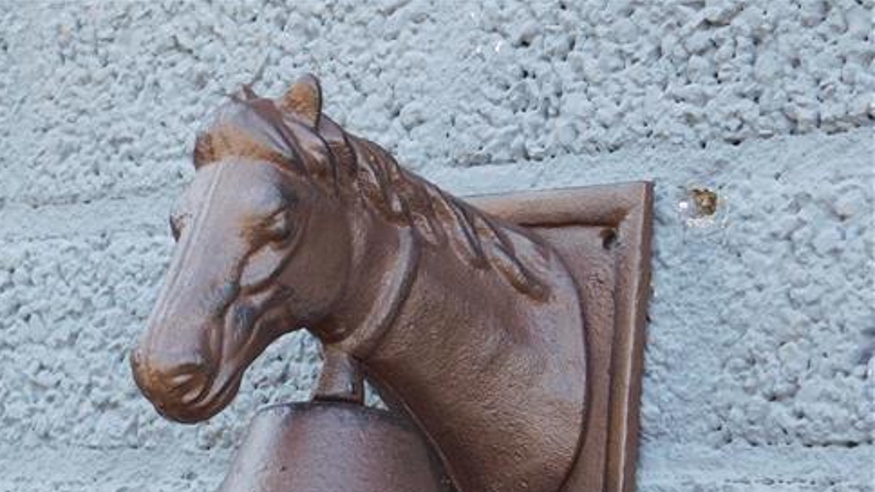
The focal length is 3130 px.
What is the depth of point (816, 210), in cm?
89.5
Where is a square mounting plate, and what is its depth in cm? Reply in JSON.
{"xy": [613, 386], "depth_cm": 90.2}
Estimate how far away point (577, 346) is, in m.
0.900
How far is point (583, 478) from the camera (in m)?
0.902
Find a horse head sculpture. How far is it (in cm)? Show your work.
Position in the image: (371, 302)
Opposite edges: (190, 187), (581, 436)
Apparent size = √((581 - 190)² + (436 - 187)²) = 464 px
True size ≈ 12.6 cm
Depth = focal length · true size / apparent size = 3130 · 12.6 / 464 = 85.0 cm
